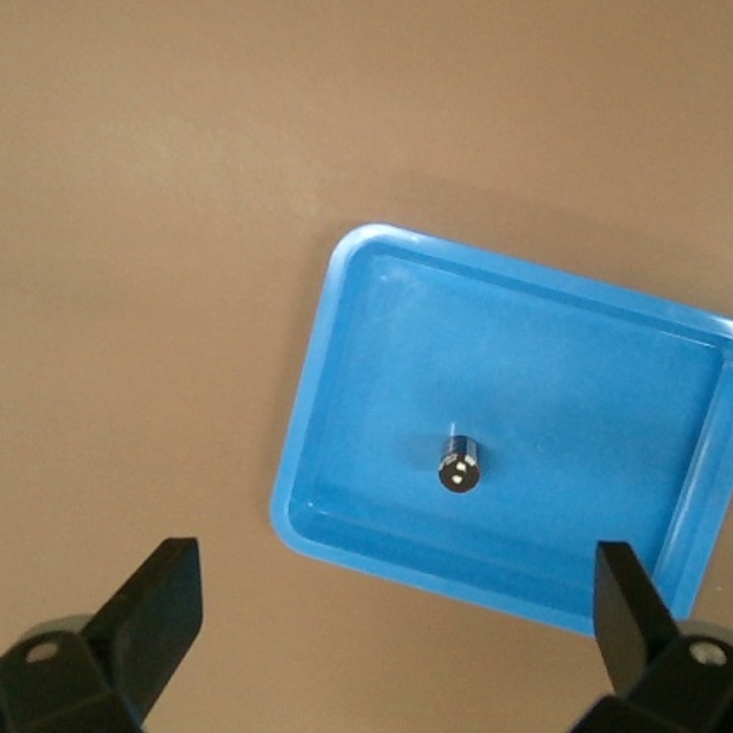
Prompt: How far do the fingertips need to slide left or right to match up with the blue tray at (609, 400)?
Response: right: 14.2 centimeters

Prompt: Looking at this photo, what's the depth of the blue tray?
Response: ~52.1 centimeters

